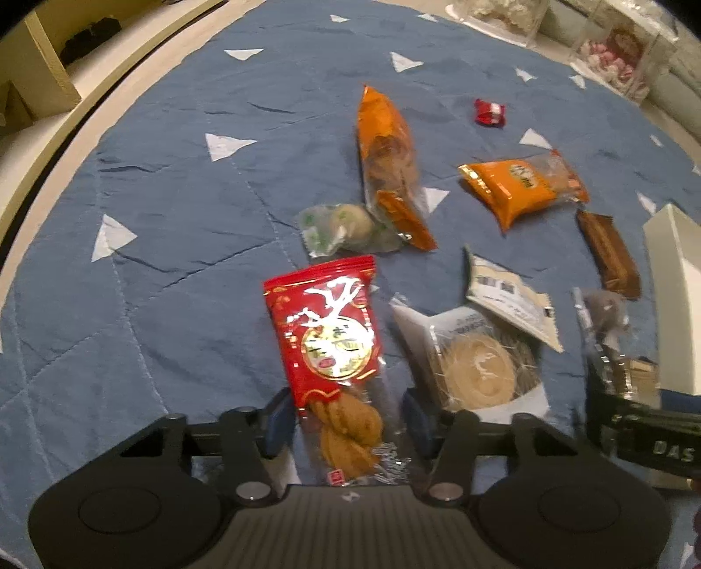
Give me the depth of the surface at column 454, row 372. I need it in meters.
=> 0.157 meters
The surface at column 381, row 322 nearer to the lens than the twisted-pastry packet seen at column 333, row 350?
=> No
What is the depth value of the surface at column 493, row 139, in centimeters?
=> 25.7 centimeters
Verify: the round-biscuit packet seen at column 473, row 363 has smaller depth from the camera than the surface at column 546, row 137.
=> Yes
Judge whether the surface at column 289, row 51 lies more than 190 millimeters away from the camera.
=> Yes
